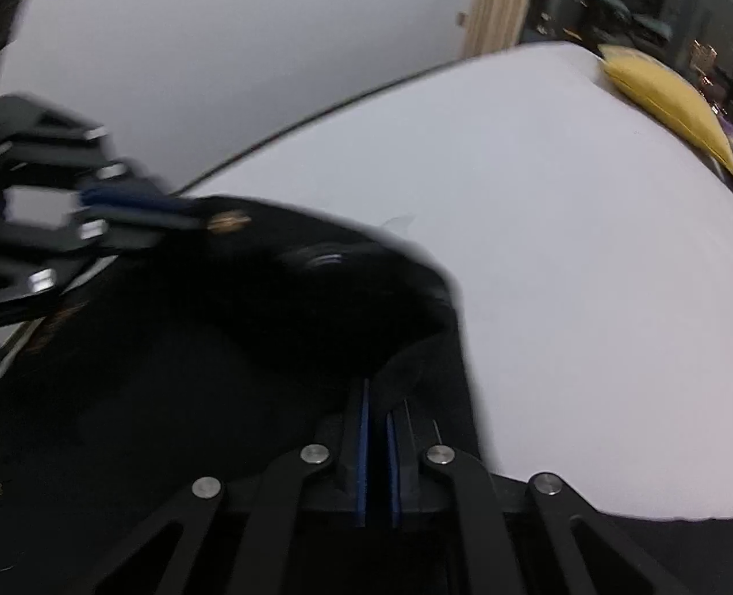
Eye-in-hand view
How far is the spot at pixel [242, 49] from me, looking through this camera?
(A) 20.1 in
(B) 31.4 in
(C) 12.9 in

B

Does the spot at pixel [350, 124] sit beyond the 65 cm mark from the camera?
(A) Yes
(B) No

B

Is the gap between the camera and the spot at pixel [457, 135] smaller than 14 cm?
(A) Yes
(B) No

B

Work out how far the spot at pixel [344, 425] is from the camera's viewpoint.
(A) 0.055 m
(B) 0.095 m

B

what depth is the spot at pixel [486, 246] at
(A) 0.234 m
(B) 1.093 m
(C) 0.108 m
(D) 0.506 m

A

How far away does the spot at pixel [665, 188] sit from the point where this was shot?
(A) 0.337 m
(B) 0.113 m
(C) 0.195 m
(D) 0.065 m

A

